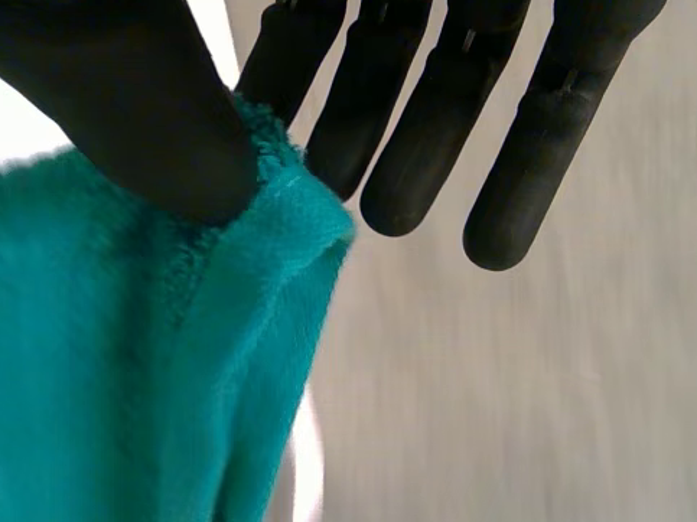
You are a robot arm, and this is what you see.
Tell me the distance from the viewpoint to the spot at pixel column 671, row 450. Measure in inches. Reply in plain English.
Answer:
The range from the camera to the spot at pixel column 671, row 450 is 23.8 in.
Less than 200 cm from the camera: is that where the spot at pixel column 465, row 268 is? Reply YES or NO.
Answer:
YES
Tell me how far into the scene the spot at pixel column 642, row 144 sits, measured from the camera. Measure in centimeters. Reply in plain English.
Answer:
The camera is separated from the spot at pixel column 642, row 144 by 57.1 cm.
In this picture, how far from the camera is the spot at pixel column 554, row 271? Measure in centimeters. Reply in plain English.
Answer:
In this image, the depth of the spot at pixel column 554, row 271 is roughly 60.5 cm.
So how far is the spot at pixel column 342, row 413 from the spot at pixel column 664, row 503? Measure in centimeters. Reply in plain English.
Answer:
The distance separating the spot at pixel column 342, row 413 and the spot at pixel column 664, row 503 is roughly 35.4 cm.
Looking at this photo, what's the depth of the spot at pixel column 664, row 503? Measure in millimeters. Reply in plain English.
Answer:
The depth of the spot at pixel column 664, row 503 is 614 mm.
